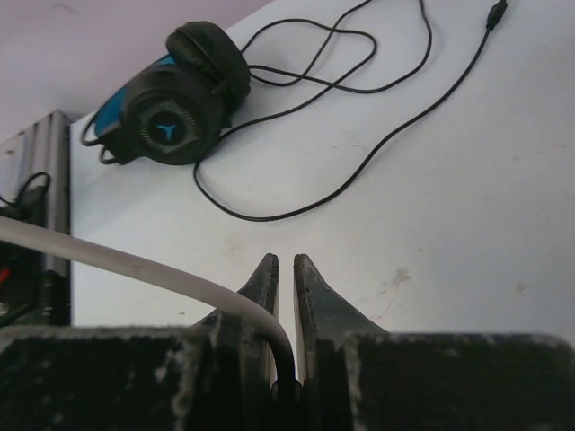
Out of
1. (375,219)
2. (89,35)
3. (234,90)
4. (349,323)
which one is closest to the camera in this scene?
(349,323)

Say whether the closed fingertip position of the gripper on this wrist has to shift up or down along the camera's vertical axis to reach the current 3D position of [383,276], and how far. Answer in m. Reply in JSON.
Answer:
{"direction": "down", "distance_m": 0.024}

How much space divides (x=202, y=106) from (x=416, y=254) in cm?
23.8

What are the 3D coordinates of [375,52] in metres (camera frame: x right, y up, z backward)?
(0.097, 0.178, -0.421)

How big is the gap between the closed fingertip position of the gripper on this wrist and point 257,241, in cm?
18.2

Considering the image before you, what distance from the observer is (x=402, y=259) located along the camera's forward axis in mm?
272

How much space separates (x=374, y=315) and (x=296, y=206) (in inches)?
4.68

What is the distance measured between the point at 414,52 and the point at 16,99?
614 mm

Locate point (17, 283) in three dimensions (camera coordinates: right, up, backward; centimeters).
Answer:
(-28.2, -7.1, -40.1)

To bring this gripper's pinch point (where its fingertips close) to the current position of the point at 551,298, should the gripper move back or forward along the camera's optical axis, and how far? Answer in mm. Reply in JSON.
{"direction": "forward", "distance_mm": 74}

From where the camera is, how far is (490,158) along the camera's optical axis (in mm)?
293

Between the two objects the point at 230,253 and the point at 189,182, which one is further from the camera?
the point at 189,182

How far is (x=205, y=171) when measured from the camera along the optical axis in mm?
410

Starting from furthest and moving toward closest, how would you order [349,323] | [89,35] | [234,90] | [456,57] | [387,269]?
1. [89,35]
2. [234,90]
3. [456,57]
4. [387,269]
5. [349,323]

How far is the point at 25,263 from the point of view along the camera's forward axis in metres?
0.415

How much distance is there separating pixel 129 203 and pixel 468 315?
35.1 centimetres

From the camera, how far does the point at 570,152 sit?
0.891 ft

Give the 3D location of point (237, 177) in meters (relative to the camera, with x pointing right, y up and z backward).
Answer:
(-0.050, 0.038, -0.385)

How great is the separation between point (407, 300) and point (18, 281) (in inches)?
15.39

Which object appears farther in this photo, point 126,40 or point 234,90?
point 126,40

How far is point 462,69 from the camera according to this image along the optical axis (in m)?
0.358

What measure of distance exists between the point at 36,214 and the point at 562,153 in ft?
1.766

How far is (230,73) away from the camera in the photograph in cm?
39.9

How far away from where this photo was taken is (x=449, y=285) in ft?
0.820

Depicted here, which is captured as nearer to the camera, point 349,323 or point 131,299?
point 349,323

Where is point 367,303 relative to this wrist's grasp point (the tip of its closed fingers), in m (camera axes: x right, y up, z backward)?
(0.055, -0.042, -0.114)

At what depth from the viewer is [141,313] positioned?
0.331 meters
